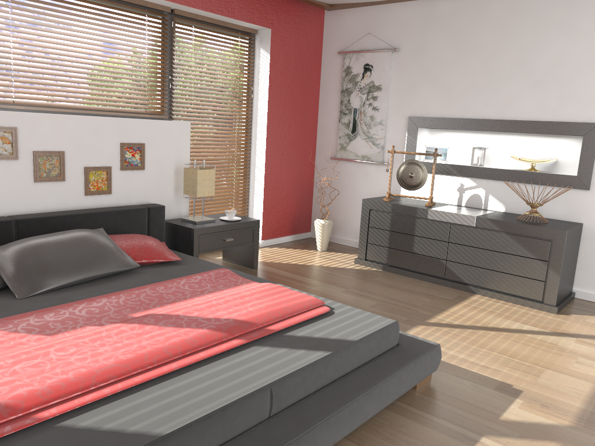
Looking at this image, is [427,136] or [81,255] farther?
[427,136]

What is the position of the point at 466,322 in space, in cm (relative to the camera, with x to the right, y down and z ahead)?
(112, 66, 342)

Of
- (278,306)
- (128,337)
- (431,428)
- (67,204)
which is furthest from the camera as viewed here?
(67,204)

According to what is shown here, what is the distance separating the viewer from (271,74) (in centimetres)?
493

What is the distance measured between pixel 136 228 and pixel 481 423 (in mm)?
2612

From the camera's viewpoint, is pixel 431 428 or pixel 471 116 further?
pixel 471 116

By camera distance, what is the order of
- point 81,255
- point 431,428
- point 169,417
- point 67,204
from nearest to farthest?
1. point 169,417
2. point 431,428
3. point 81,255
4. point 67,204

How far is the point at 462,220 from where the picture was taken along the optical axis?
408cm

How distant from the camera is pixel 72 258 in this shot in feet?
9.06

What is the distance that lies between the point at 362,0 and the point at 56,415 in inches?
166

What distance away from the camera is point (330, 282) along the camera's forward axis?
4.13m

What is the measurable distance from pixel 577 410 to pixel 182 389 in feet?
5.96

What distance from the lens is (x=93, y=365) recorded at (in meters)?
1.76

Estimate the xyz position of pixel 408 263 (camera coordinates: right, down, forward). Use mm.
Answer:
(951, 347, 4429)

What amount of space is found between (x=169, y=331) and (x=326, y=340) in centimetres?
66

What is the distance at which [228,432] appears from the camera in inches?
65.9

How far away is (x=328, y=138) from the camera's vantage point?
18.1 ft

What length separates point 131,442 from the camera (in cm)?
144

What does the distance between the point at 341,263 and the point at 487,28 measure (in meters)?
2.38

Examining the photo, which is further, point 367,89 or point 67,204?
point 367,89

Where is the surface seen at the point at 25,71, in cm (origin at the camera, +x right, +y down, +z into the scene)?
(-180, -100, 342)

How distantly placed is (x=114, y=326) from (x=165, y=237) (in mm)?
1999

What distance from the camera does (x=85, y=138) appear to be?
139 inches
